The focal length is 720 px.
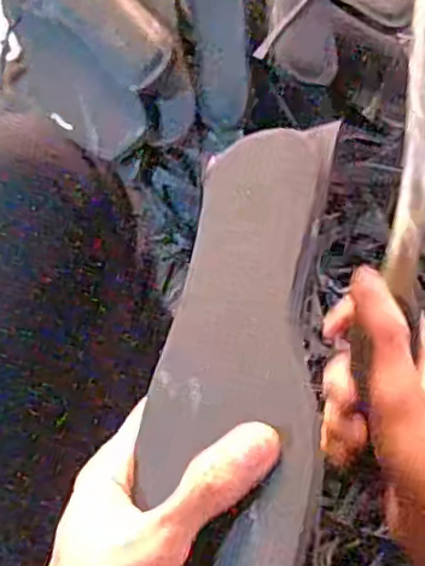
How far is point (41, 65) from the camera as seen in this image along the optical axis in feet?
2.596

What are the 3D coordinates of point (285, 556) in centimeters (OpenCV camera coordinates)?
(2.9, 10.6, 27.0)

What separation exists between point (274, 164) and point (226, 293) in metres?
0.070

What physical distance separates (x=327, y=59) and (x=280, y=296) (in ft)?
1.377

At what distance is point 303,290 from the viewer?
0.330m

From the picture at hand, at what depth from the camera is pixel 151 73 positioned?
68.7 centimetres

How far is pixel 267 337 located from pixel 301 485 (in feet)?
0.230

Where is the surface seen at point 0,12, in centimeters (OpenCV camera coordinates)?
(-22.0, -28.4, 80.3)

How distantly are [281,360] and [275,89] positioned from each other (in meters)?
0.420

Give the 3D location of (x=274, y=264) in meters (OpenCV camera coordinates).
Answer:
(0.030, -0.008, 0.336)

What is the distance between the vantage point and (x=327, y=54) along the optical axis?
68.0 cm

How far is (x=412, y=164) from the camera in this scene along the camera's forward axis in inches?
15.59

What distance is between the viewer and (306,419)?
0.291 meters

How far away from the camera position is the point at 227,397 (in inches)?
12.41

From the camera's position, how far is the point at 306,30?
0.679 m

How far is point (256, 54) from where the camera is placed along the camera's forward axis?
2.180 ft

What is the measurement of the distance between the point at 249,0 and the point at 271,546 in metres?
0.536
